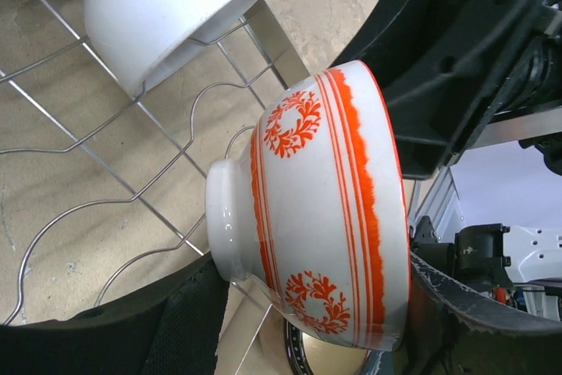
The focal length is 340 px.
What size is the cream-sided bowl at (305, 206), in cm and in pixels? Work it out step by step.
True span: about 8.1 cm
Edge pixels: (292, 87), (319, 337)
Span in pixels = sqrt((319 - 292)^2 + (337 - 87)^2) = 251 px
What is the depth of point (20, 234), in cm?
18.1
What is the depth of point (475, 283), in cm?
44.7
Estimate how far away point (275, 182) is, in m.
0.097
